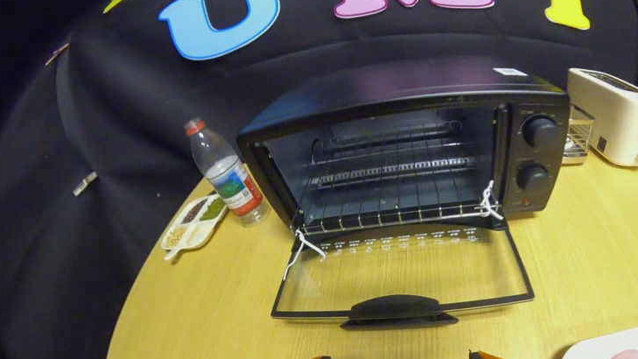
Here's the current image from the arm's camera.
Which is closer: pixel (x=382, y=350), the cream-white toaster seen at (x=618, y=117)? Answer: Pixel (x=382, y=350).
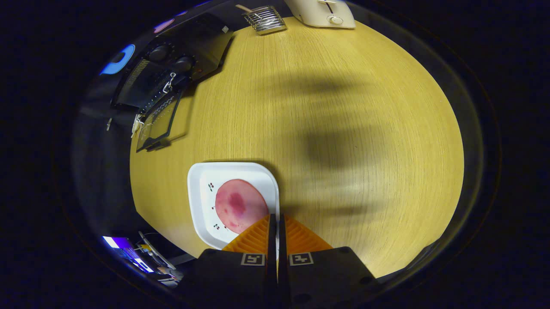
Which is closer: pixel (x=302, y=104), pixel (x=194, y=223)? Answer: Pixel (x=302, y=104).
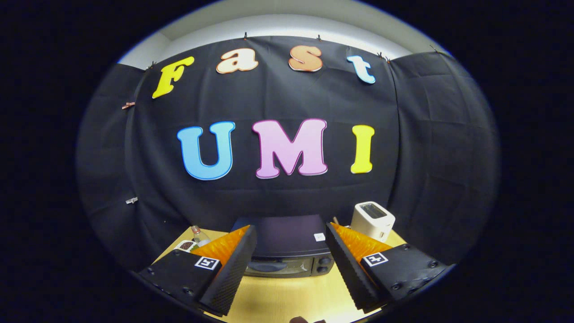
Which is closer: pixel (x=398, y=128), the white toaster seen at (x=372, y=219)? Answer: The white toaster seen at (x=372, y=219).
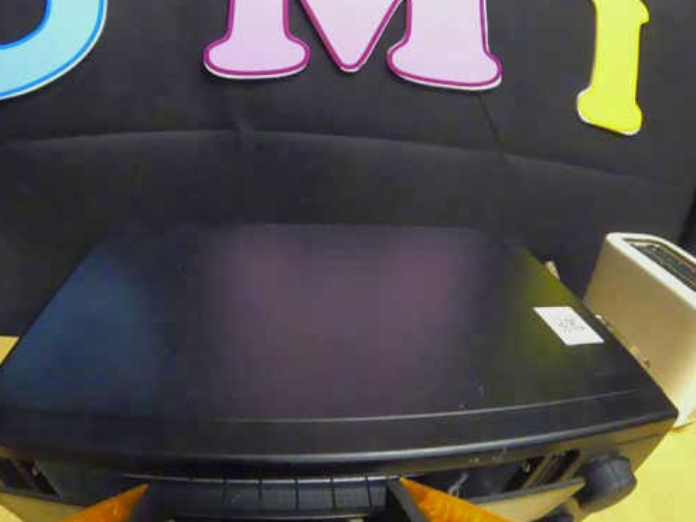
Which is closer: pixel (x=368, y=316), pixel (x=453, y=395)? Answer: Pixel (x=453, y=395).
